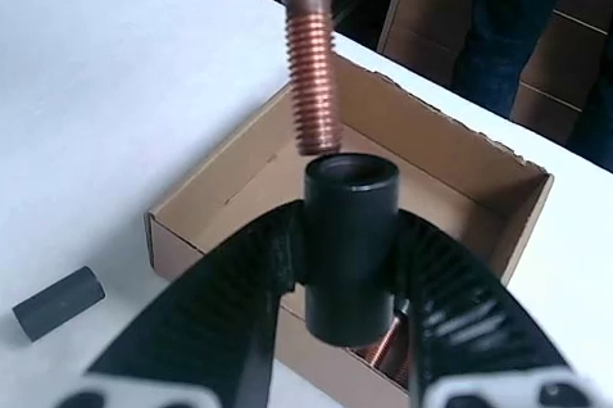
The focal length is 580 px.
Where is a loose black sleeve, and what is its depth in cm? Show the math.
Pixel: (57, 303)
Endpoints: (49, 286), (69, 320)
Apparent span = sqrt((69 - 49)^2 + (320 - 286)^2) = 39 px
Real span: about 1.7 cm
Depth = focal length * real span / apparent span = 580 * 1.7 / 39 = 25.3 cm
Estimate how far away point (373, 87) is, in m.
0.357
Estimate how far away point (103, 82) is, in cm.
37.0
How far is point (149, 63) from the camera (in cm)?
39.0
